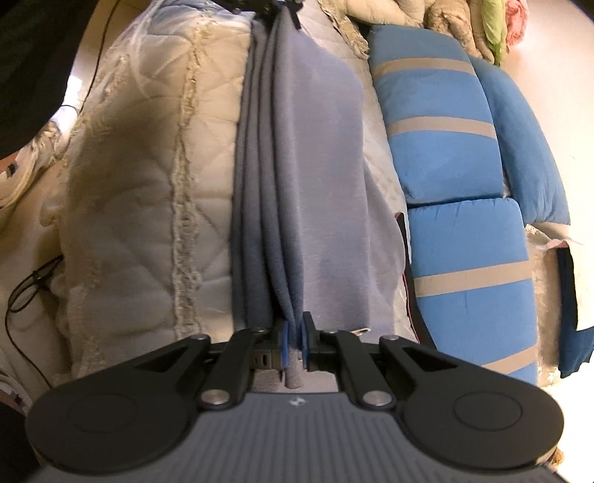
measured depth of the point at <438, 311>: 20.8 in.
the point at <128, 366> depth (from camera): 2.4 in.
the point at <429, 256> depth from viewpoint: 22.1 in.
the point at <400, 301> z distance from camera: 18.8 in.
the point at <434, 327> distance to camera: 20.6 in.
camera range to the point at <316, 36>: 14.2 in.
